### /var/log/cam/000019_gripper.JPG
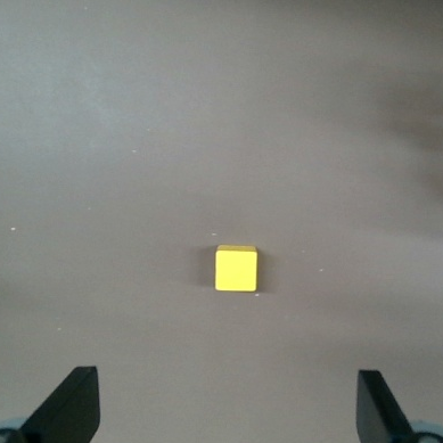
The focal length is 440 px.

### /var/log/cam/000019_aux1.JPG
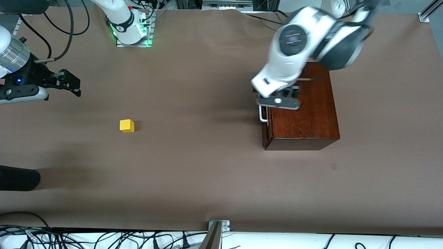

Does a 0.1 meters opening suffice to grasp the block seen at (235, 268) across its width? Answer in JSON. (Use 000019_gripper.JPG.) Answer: {"estimate": true}
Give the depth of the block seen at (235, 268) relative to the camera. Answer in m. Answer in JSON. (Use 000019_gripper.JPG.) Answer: {"estimate_m": 0.539}
